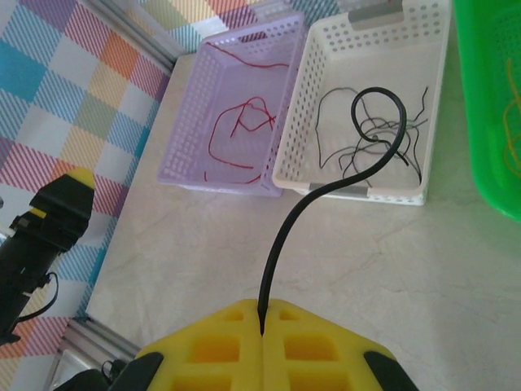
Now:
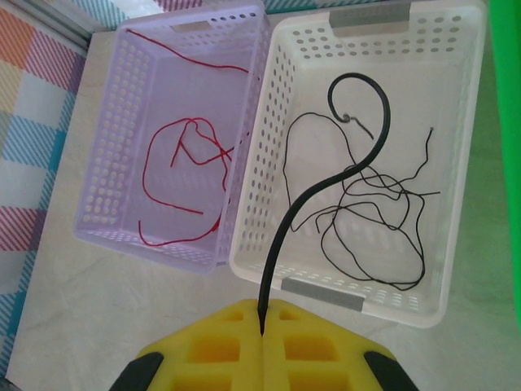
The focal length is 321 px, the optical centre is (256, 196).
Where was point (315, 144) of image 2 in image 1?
[340, 109]
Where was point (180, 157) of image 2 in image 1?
[237, 130]
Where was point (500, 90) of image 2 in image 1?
[458, 37]
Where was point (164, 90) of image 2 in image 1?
[229, 87]
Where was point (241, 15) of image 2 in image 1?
[288, 24]
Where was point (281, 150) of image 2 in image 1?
[314, 113]
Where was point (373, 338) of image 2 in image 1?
[382, 242]
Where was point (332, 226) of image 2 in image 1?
[352, 164]
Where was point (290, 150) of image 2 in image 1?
[321, 115]
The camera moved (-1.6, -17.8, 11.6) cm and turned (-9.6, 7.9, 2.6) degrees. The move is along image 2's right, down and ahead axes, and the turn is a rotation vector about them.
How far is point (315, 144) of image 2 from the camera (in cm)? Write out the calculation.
Match in image 1: (340, 109)
Lens distortion: small
Corrected for the turn = (340, 109) rotated by (9.6, -7.9, -2.6) degrees = (292, 48)
Parallax in y = 48 − 144 = -96 px
Pixels from centre = 48 − 196 = -148 px
Depth = (focal length × move down − pixels from centre × move ahead) / parallax = (321 × (-17.8) − (-148) × 11.6) / (-96) = (-5713.8 − (-1716.8)) / (-96) = -3997 / (-96) = 41.6 cm
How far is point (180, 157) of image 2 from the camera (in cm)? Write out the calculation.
Match in image 1: (237, 130)
Lens distortion: small
Corrected for the turn = (237, 130) rotated by (9.6, -7.9, -2.6) degrees = (185, 71)
Parallax in y = 71 − 157 = -86 px
Pixels from centre = 71 − 196 = -125 px
Depth = (focal length × move down − pixels from centre × move ahead) / parallax = (321 × (-17.8) − (-125) × 11.6) / (-86) = (-5713.8 − (-1450)) / (-86) = -4263.8 / (-86) = 49.6 cm
